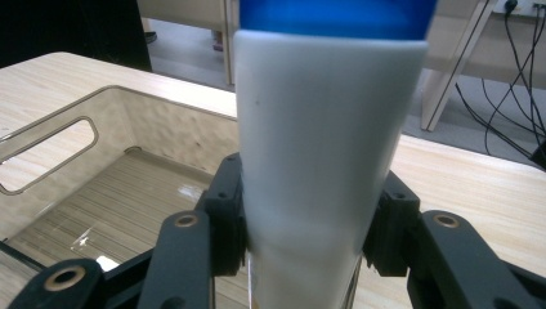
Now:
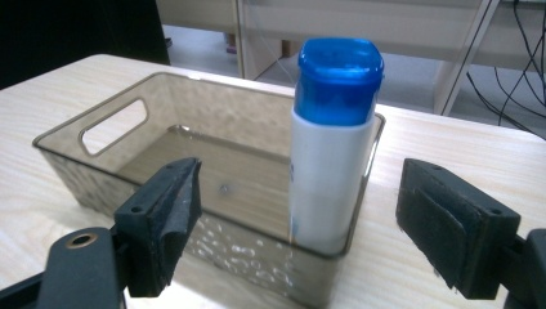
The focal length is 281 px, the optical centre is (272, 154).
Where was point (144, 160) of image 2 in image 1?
[90, 192]
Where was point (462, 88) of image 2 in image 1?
[450, 97]
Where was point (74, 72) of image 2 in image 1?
[25, 73]
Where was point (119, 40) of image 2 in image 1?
[95, 33]
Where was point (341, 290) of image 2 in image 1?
out of view
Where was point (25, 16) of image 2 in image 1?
out of view
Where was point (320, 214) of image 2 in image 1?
out of view
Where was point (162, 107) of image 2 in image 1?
[117, 127]
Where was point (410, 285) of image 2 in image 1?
out of view
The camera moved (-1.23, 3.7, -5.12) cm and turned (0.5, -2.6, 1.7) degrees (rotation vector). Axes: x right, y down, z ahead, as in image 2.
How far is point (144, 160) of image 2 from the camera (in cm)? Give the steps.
In image 1: (90, 192)
Lens distortion: small
Without the rotation = (90, 192) rotated by (-0.5, 2.6, -1.7) degrees = (109, 198)
Parallax in y = 198 − 160 = 38 px
Pixels from centre = 198 − 154 = 44 px
Depth = (focal length × move down − pixels from centre × move ahead) / parallax = (281 × 3.7 − 44 × (-5.12)) / 38 = (1039.7 − (-225.28)) / 38 = 1264.98 / 38 = 33.3 cm
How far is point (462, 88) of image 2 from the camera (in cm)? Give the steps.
In image 1: (450, 97)
Lens distortion: small
Without the rotation = (450, 97) rotated by (-0.5, 2.6, -1.7) degrees = (466, 92)
Parallax in x = 466 − 462 = 4 px, too small to triangulate
Depth ≈ 172.7 cm
